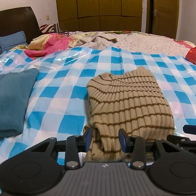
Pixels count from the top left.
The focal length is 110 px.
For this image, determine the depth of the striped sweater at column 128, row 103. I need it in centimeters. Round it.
23 centimeters
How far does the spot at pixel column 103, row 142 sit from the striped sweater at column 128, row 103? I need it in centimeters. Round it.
10 centimeters
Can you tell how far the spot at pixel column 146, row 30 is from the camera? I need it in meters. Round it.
2.29 meters
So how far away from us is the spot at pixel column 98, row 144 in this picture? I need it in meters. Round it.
0.19 meters
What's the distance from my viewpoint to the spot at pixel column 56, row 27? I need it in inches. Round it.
50 inches
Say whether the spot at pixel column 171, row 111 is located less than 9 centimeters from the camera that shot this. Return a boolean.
false
